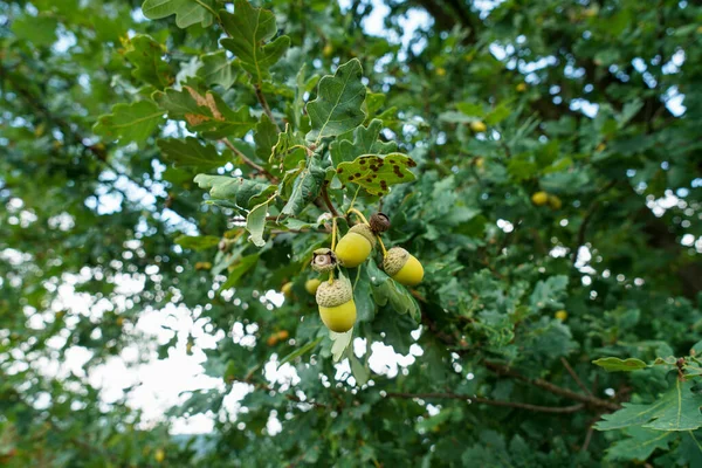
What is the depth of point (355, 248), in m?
0.31
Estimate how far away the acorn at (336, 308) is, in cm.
30.2
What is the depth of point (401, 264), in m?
0.33
